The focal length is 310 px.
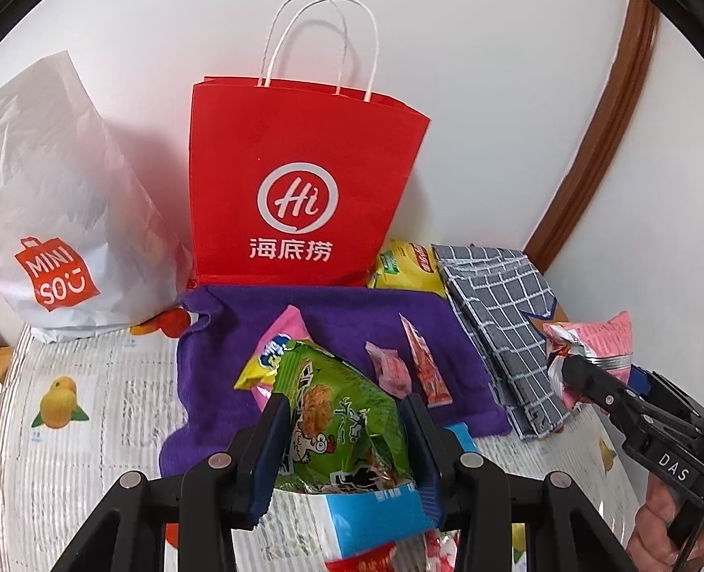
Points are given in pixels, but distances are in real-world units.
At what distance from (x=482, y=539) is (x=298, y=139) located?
0.989ft

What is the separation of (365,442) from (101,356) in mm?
345

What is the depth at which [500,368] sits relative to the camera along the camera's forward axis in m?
0.37

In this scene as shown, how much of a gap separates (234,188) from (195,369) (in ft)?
0.59

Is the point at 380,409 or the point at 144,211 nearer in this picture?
the point at 380,409

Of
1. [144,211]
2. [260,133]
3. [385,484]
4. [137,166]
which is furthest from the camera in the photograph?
[137,166]

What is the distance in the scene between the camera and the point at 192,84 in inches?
10.54

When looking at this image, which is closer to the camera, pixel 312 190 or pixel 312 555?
pixel 312 555

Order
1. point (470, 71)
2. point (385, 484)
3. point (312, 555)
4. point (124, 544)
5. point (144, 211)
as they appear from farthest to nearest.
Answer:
1. point (470, 71)
2. point (144, 211)
3. point (312, 555)
4. point (385, 484)
5. point (124, 544)

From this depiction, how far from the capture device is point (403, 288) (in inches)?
17.28

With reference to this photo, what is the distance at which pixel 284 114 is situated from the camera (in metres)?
0.24

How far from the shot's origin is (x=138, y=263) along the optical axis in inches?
10.53

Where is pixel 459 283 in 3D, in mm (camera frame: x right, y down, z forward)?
(156, -6, 434)

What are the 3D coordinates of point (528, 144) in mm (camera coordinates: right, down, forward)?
(321, -270, 459)

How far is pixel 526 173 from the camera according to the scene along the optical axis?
50.7cm

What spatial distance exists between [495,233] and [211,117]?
565 mm

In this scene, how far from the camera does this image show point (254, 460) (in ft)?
0.22

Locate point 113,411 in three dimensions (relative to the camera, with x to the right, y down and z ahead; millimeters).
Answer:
(-243, 119, 227)

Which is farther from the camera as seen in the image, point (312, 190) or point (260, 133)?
point (312, 190)

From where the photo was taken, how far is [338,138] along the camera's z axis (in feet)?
0.90

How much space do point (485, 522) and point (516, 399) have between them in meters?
0.37

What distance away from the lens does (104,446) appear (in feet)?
0.64

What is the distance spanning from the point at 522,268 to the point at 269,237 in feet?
1.48
